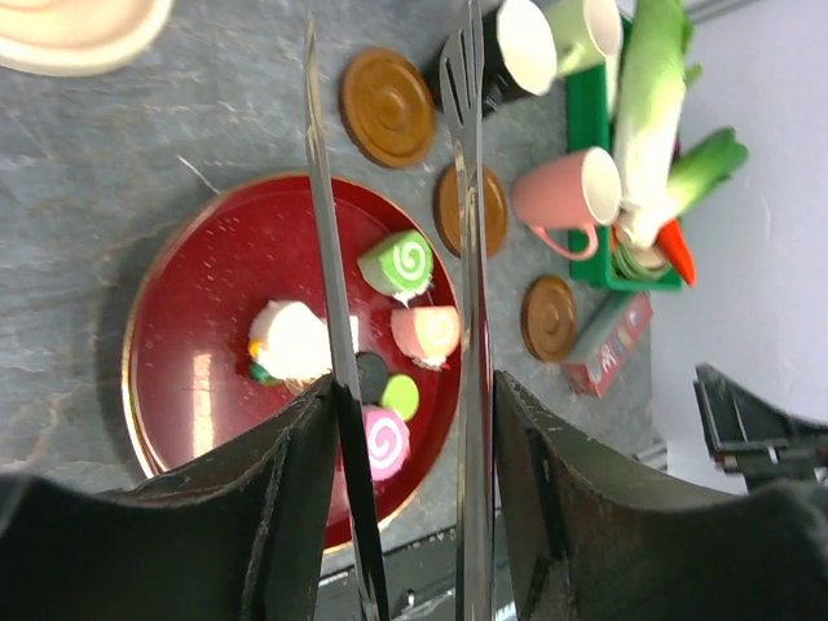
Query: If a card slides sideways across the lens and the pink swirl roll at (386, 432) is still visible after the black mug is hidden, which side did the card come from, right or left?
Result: right
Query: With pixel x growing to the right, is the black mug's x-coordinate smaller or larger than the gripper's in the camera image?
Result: larger
